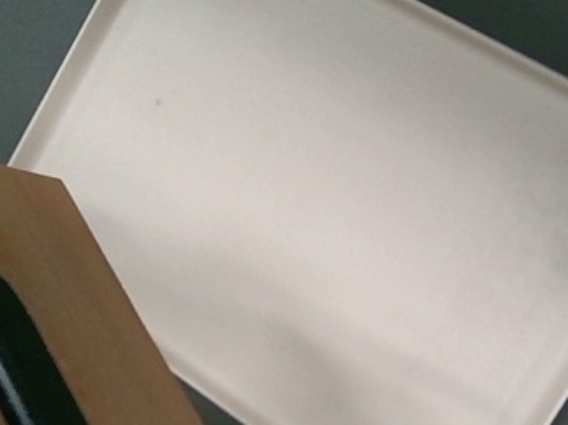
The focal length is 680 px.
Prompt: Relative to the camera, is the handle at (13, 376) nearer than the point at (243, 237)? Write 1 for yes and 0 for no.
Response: 1

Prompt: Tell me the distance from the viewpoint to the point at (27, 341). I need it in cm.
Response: 13.8cm

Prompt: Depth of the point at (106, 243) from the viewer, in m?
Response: 0.464m

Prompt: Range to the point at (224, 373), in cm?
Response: 42.9cm

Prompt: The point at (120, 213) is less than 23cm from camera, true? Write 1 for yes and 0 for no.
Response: 0

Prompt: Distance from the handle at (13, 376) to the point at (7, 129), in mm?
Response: 407mm

